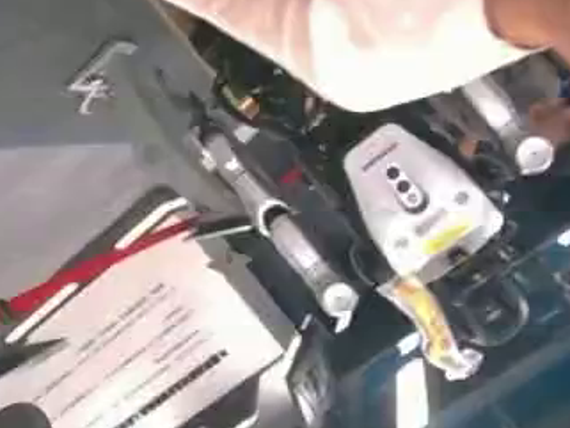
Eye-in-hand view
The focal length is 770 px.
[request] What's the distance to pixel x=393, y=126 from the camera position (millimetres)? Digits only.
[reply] 1989
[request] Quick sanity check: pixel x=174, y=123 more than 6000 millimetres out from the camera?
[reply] No.
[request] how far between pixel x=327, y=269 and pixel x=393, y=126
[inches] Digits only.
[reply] 15.4
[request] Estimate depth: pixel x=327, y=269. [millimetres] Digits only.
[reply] 2039
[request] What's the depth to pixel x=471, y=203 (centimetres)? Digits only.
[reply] 198.2
